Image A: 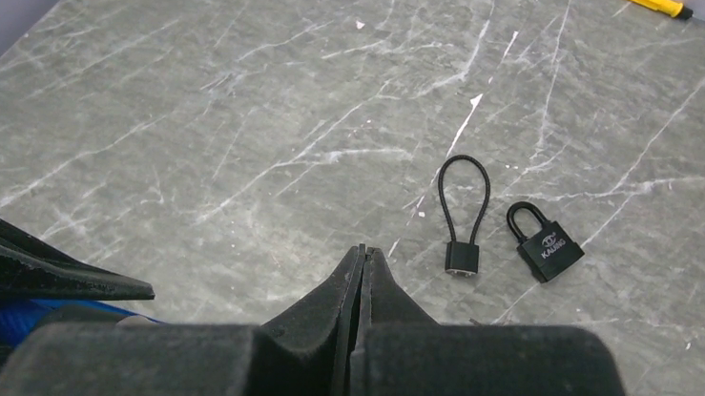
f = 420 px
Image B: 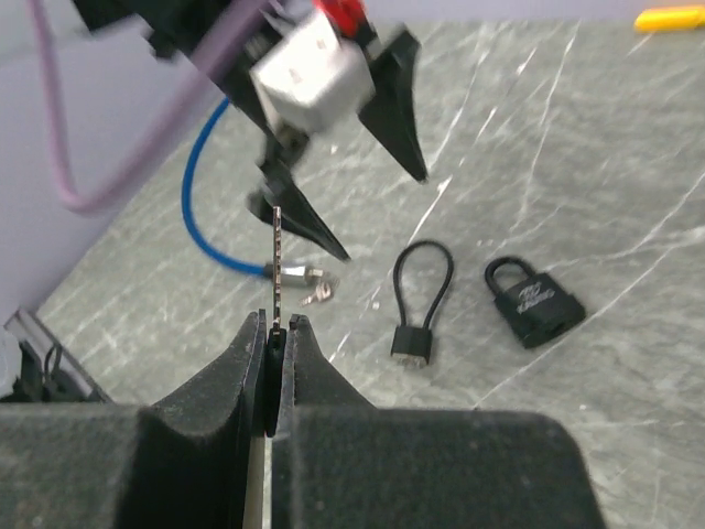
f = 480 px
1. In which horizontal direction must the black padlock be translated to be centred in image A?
left
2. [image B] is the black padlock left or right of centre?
right
